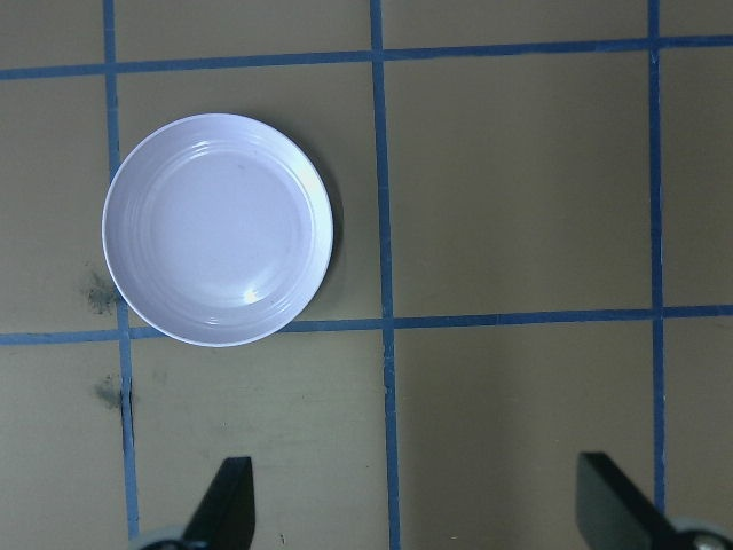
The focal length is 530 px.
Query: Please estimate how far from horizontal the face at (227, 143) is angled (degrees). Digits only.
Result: 29
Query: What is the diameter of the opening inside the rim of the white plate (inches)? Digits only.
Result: 7.3
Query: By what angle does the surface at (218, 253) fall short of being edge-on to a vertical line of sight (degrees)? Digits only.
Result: 89
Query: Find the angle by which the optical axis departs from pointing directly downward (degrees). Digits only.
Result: 3
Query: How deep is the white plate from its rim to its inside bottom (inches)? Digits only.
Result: 0.9
